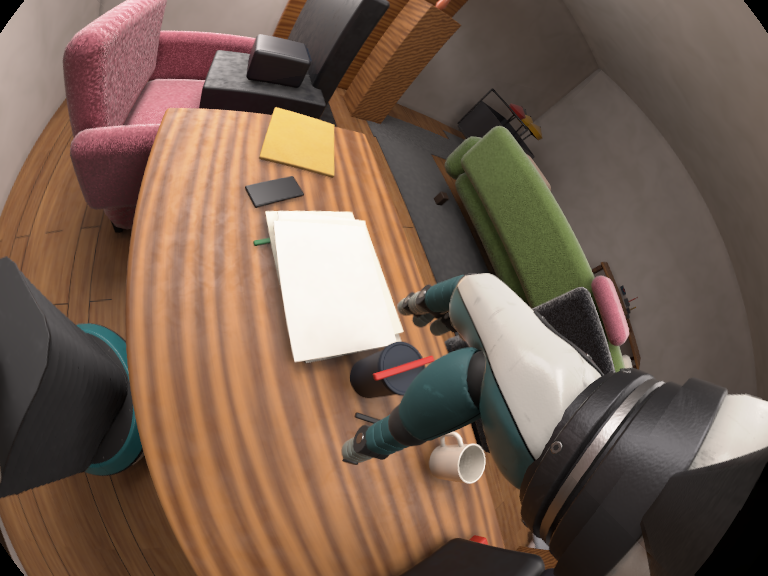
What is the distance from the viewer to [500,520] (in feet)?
4.519

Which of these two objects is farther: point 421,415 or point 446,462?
point 446,462

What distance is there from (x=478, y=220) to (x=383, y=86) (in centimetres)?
152.6

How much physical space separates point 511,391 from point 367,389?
447 mm

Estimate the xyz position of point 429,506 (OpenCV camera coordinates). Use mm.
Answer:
(102, 492, 485)

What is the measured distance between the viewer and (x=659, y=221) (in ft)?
8.135

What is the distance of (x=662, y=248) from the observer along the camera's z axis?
2492 mm

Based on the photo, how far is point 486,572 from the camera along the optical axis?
29.3 cm

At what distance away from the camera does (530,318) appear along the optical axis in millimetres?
94

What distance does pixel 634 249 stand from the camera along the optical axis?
2872mm

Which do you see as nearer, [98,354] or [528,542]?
[98,354]

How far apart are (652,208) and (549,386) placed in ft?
15.426

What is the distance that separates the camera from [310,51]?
1.060 m

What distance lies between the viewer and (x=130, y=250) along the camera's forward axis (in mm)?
376

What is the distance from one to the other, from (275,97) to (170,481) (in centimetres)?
123.7

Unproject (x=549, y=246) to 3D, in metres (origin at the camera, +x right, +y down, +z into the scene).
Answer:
(1.030, -0.258, 1.505)

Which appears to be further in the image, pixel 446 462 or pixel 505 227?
pixel 505 227

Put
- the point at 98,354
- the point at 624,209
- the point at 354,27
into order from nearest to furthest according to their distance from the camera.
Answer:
the point at 98,354
the point at 354,27
the point at 624,209

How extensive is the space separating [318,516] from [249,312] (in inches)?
15.91

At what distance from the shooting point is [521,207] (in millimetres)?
1633

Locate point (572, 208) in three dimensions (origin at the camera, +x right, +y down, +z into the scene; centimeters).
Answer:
(303.9, -128.2, 363.7)

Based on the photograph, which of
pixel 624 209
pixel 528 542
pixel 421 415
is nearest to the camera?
pixel 421 415

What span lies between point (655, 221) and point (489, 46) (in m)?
3.303
